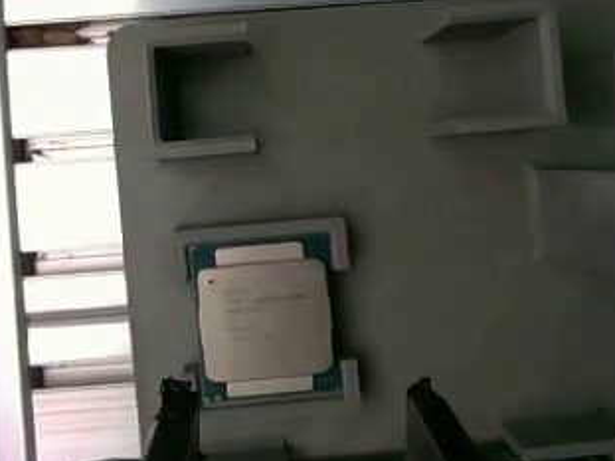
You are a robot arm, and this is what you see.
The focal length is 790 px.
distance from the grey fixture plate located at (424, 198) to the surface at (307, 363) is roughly 7cm
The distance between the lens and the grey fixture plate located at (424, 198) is 27cm.
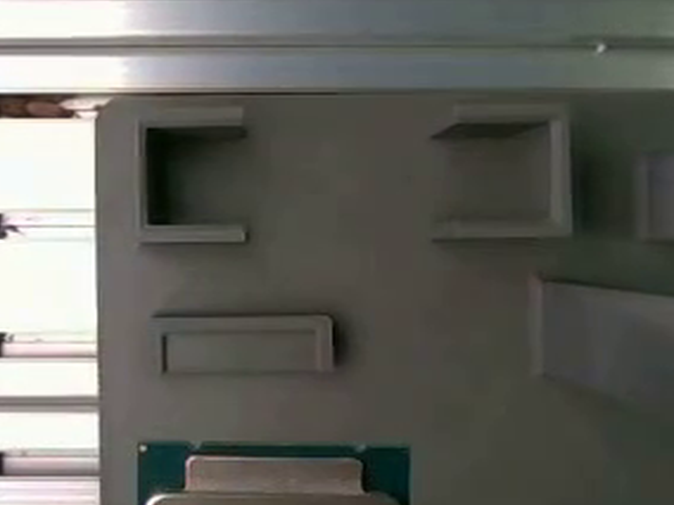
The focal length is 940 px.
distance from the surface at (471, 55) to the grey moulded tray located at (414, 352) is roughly 10cm
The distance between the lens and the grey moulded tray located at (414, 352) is 31cm.
